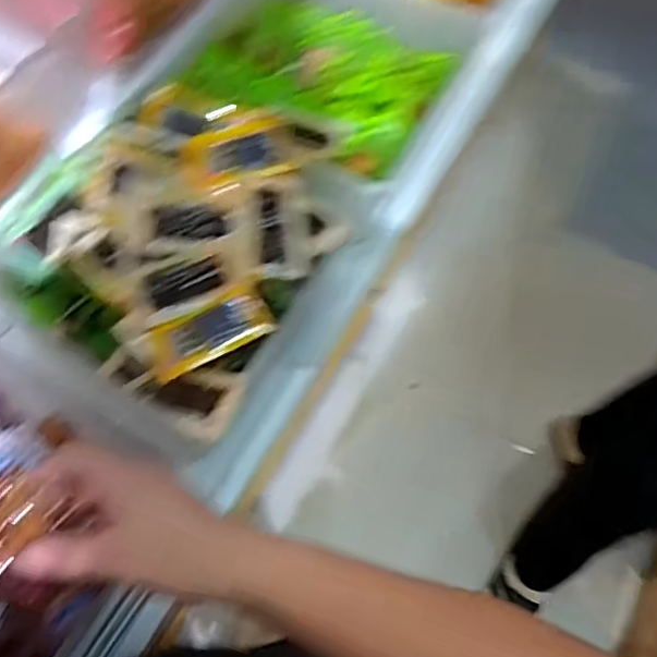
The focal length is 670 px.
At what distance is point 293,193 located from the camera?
65.2 centimetres

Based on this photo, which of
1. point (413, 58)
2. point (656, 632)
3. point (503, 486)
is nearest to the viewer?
point (413, 58)

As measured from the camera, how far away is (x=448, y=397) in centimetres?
141.6

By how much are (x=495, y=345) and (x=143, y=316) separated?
3.195ft

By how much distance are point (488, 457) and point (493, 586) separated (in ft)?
0.805

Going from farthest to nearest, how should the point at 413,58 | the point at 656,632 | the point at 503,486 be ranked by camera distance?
1. the point at 503,486
2. the point at 656,632
3. the point at 413,58

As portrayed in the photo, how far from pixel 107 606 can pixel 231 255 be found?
342mm

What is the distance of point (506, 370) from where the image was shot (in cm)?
142.3

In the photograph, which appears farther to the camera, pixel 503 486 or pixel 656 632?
pixel 503 486

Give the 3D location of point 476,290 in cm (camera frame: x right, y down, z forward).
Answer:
(28.6, -7.7, 142.3)

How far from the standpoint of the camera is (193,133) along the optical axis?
65.6 centimetres

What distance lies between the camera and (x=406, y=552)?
4.450 feet

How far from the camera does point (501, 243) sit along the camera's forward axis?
4.708 feet

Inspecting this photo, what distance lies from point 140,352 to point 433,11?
574 mm

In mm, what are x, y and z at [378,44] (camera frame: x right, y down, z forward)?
(56, -357, 864)

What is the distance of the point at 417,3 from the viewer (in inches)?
33.77

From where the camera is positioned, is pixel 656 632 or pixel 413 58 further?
pixel 656 632

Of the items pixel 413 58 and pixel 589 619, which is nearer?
pixel 413 58

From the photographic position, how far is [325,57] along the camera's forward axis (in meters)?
0.853

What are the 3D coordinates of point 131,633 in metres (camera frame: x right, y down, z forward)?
(-0.180, 0.276, 0.579)

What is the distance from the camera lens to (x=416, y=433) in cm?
140.3

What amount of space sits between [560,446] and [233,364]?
1039 millimetres

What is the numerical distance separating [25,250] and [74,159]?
12.0cm
